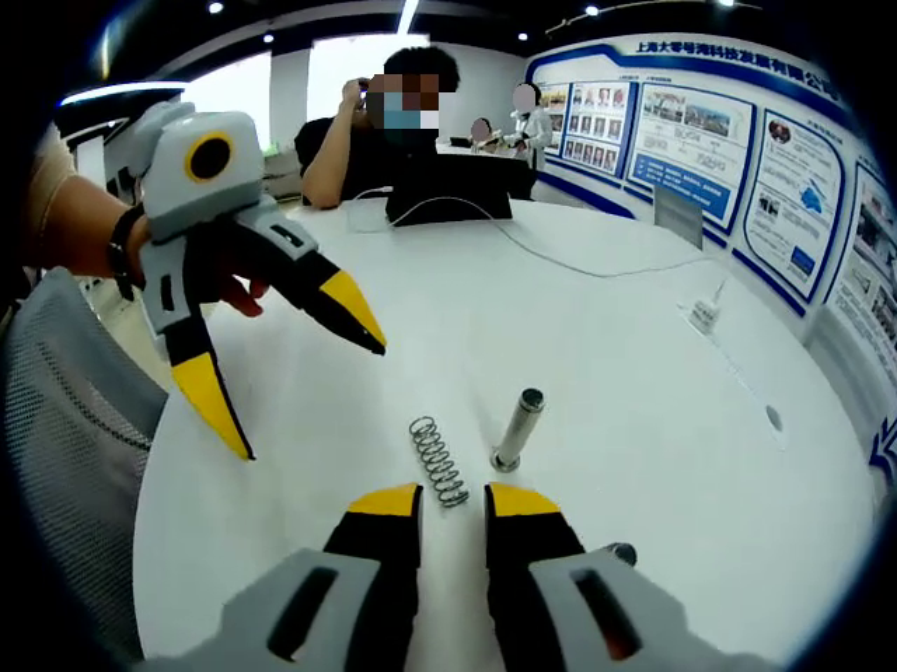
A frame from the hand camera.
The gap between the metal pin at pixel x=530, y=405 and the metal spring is 2.0 cm.
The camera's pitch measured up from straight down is 51 deg.
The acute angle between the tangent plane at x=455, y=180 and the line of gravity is 22 deg.
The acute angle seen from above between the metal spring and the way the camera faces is 26 deg.
